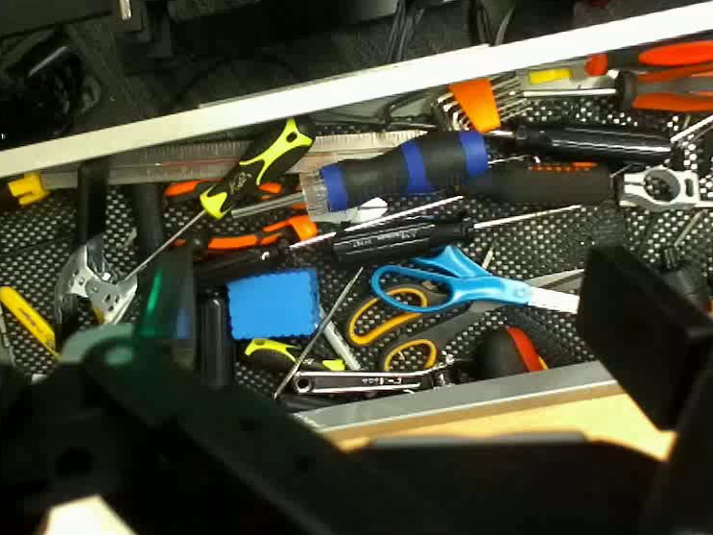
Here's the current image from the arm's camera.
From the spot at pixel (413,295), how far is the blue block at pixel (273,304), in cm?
11.5 cm
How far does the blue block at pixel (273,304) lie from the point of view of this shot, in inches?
22.2 in
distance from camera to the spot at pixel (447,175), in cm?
54.1 cm
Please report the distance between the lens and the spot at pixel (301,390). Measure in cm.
57.9 cm
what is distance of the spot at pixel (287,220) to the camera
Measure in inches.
21.8 in
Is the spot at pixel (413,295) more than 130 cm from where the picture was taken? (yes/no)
no
